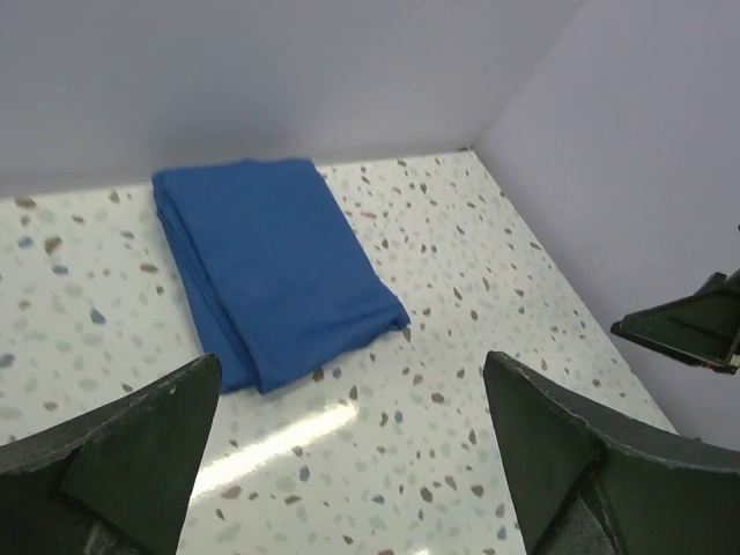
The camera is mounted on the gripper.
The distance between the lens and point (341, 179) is 79.2 cm.
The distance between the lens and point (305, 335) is 55.5 cm.
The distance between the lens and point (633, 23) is 74.4 cm.
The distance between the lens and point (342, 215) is 70.2 cm.
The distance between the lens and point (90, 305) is 51.1 cm.
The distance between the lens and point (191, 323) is 54.9 cm.
